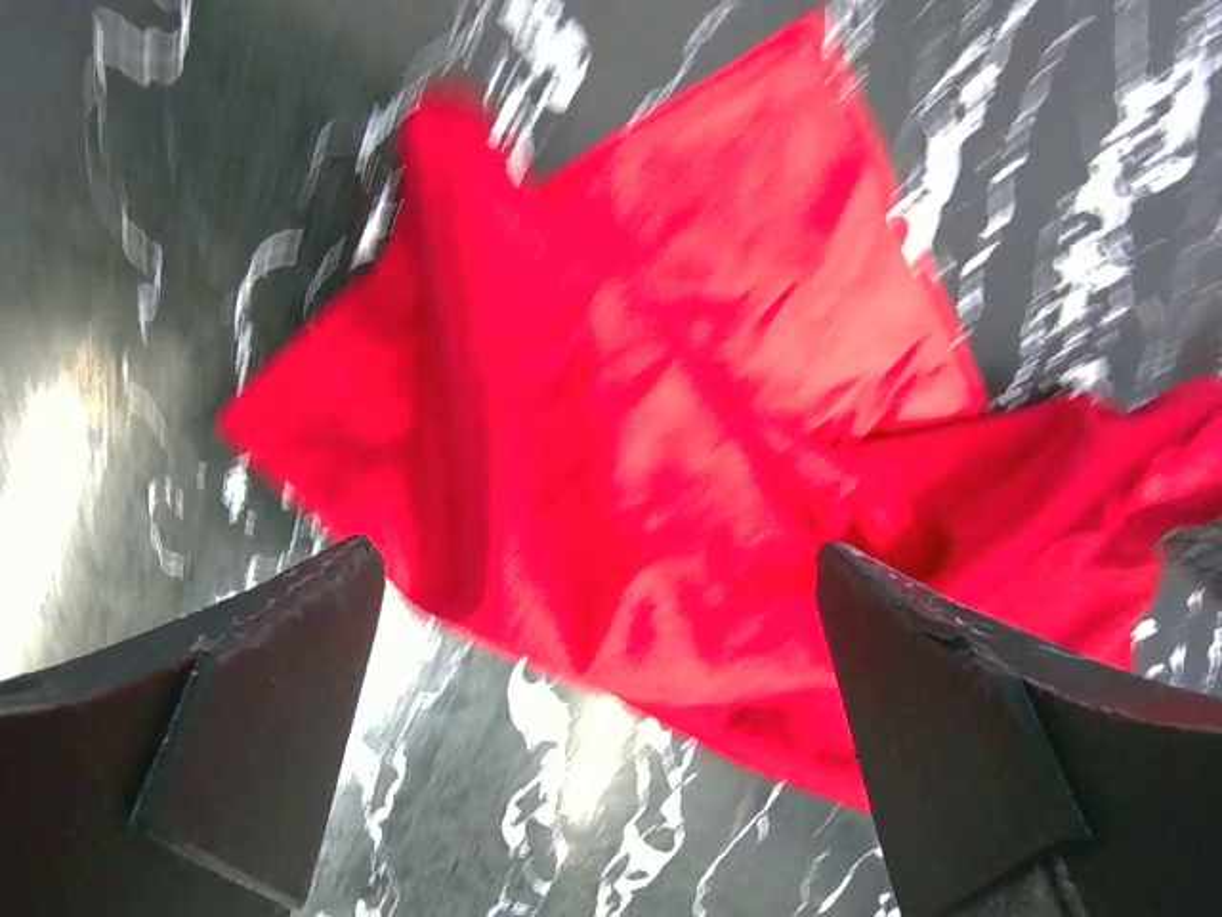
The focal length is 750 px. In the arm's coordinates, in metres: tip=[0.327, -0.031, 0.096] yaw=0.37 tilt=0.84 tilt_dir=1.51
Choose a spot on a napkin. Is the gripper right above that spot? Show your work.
Napkin: pixel (650, 383)
Spot straight below the gripper: (512, 511)
Error right in the picture ~ 0.041 m
Error up in the picture ~ 0.034 m
Picture right, in the arm's axes = (cos(yaw), sin(yaw)) = (cos(0.37), sin(0.37)) = (0.932, 0.362)
Picture up, in the arm's axes = (-sin(yaw), cos(yaw)) = (-0.362, 0.932)
Move = error right * picture right + error up * picture up = 0.041 * (0.932, 0.362) + 0.034 * (-0.362, 0.932) = (0.026, 0.047) m
Target = tip + move = (0.327, -0.031) + (0.026, 0.047) = (0.353, 0.016) m
Length of the move = sqrt(0.026**2 + 0.047**2) = 0.054 m
Lined up (within 0.02 m)? 0.054 >= 0.02, so no
